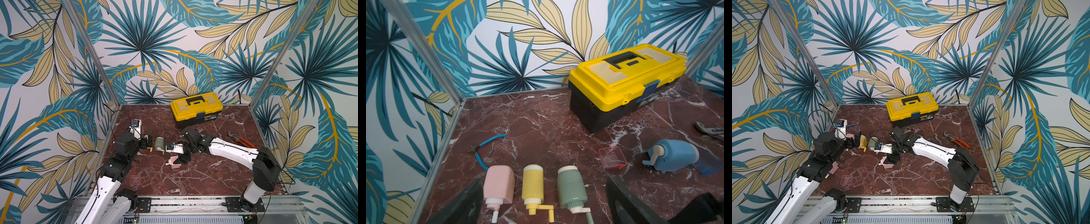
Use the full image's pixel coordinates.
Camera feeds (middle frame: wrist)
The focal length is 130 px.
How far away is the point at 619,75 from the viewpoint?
0.349 m

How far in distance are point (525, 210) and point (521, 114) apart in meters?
0.298

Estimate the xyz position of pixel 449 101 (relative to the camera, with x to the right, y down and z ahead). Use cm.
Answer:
(-42.7, -4.1, 56.3)

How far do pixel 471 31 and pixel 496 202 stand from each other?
0.494m

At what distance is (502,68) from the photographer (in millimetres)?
539

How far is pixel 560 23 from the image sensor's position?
46.0 cm

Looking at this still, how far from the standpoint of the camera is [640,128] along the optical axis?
0.449 meters

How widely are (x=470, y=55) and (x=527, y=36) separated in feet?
0.761

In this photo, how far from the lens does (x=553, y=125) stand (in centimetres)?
46.8

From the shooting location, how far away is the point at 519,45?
489mm

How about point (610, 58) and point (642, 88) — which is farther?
point (610, 58)

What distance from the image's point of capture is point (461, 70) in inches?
20.48

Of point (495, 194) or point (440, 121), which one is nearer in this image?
point (495, 194)

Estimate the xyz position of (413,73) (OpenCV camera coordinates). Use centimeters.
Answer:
(-42.4, -11.4, 40.6)

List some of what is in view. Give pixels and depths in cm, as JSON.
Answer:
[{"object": "blue sharpener", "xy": [672, 157], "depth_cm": 30.8}]

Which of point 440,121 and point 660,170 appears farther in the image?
point 440,121

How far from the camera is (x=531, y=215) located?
11.77 inches

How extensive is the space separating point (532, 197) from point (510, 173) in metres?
0.076
